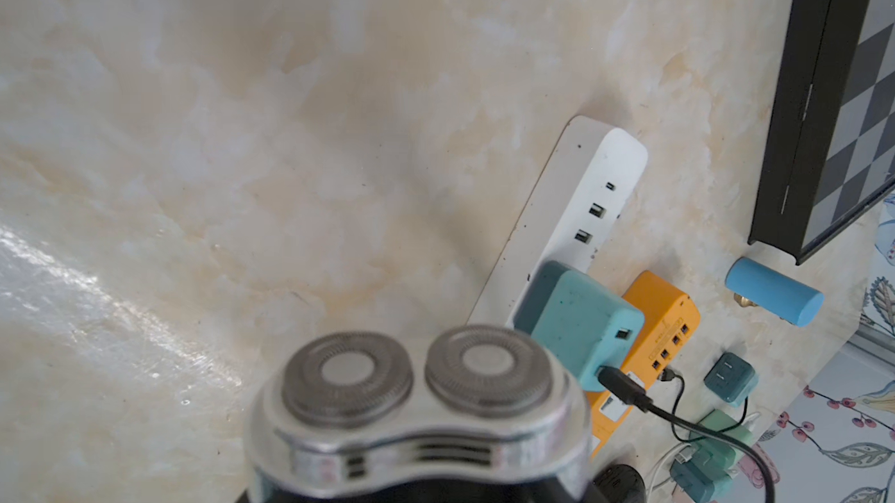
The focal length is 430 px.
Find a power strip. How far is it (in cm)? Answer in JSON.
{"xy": [597, 164], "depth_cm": 20.5}
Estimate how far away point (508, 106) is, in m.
0.20
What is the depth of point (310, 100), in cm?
15.9
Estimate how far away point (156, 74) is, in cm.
13.4
